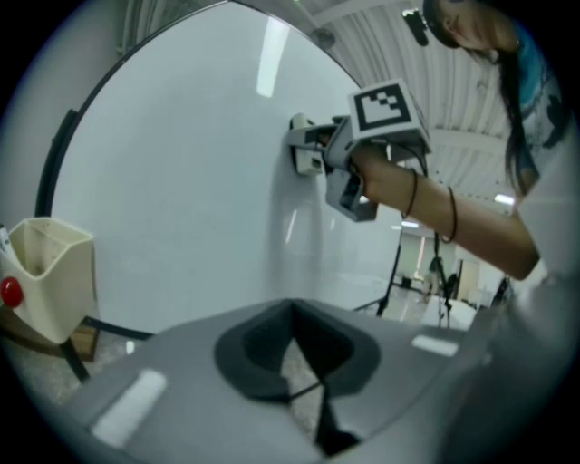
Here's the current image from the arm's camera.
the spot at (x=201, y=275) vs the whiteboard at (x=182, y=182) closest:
the whiteboard at (x=182, y=182)
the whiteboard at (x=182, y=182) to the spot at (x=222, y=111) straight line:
133 mm
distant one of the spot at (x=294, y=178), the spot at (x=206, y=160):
the spot at (x=294, y=178)
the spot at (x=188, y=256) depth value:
169 mm
